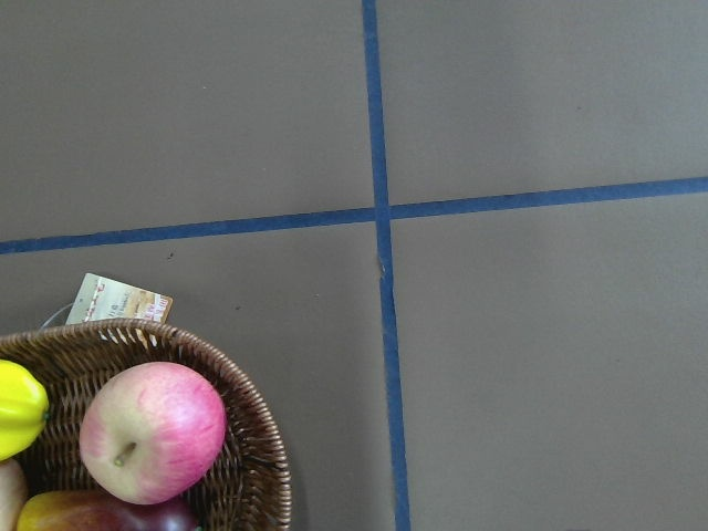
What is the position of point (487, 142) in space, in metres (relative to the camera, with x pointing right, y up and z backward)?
(0.092, 0.085, -0.358)

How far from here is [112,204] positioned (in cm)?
38.9

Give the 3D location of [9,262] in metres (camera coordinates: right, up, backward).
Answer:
(-0.269, 0.001, -0.396)

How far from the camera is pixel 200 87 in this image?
15.21 inches

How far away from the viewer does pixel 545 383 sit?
346 millimetres

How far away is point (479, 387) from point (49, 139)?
14.77 inches

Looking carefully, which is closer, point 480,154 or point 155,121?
point 480,154

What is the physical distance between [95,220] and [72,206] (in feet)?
0.075

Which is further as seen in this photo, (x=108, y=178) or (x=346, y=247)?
(x=108, y=178)

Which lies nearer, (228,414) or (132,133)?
(228,414)

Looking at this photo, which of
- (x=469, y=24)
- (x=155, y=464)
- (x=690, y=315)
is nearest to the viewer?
(x=155, y=464)

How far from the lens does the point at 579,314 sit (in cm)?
34.5

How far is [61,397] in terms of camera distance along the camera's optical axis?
37.2 cm

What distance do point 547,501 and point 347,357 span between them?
0.537 feet

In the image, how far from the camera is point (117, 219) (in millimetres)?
388

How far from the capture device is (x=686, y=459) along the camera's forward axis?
333 mm

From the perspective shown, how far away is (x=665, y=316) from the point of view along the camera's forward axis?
13.34 inches

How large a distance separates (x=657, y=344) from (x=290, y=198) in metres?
0.270

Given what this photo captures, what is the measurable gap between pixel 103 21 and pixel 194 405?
1.011 ft

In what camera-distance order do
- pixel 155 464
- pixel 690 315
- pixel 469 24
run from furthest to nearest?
1. pixel 469 24
2. pixel 690 315
3. pixel 155 464

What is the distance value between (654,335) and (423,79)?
0.236 m

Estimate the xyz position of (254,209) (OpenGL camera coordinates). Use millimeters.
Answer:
(-74, 40, -376)

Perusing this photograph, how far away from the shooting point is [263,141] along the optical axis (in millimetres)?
378
